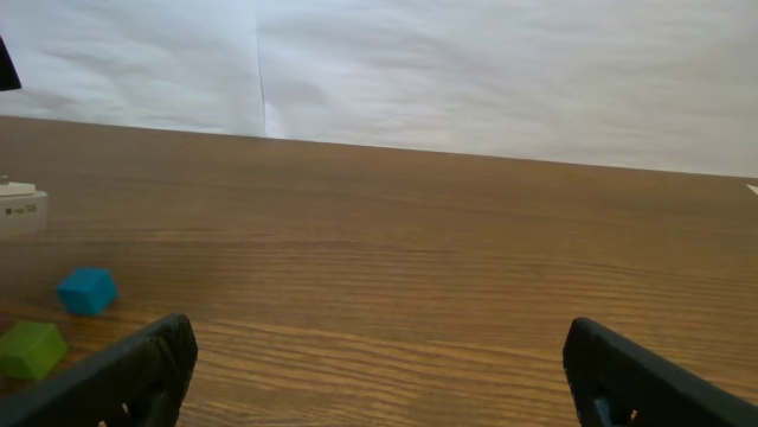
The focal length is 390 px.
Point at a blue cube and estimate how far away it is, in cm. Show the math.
Location: (88, 291)
Edge pixels: (87, 268), (87, 314)
Size in pixels = 314 - 268 = 46 px
Real size ≈ 3.8 cm
Depth = focal length × real size / size in pixels = 390 × 3.8 / 46 = 32.2 cm
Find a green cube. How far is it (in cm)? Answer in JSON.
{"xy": [33, 348], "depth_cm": 25.5}
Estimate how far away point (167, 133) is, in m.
0.638
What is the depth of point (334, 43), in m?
0.559
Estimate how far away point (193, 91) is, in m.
0.618
